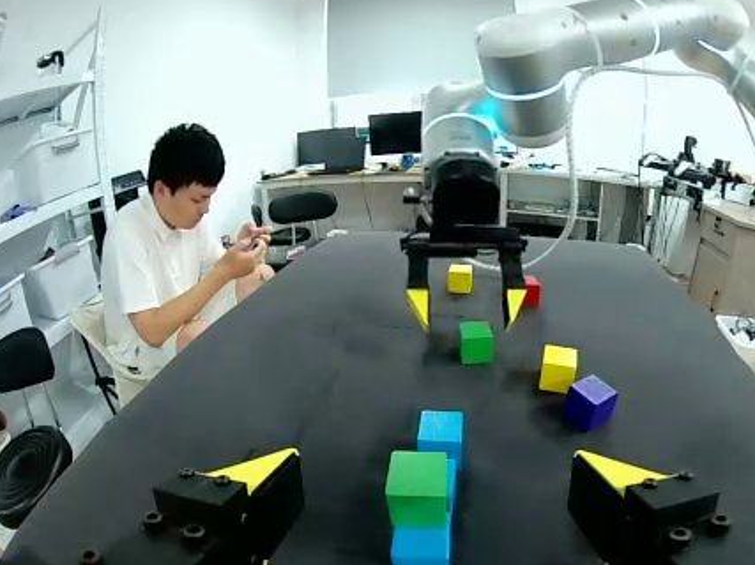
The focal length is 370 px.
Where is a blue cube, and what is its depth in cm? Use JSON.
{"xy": [442, 428], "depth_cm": 24.8}
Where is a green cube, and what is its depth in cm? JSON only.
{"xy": [419, 472], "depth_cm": 18.1}
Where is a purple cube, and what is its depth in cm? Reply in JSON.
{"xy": [591, 399], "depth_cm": 26.5}
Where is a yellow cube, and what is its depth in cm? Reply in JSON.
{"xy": [561, 361], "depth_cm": 31.3}
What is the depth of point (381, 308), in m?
0.478
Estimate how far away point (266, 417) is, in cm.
29.6
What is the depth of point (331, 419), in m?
0.298
